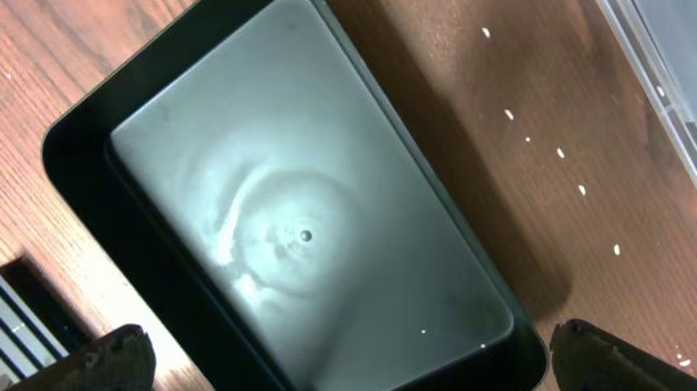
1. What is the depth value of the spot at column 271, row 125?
26.0 cm
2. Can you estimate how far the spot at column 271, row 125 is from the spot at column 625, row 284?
23.4 cm
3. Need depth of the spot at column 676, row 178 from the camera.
23.9 cm
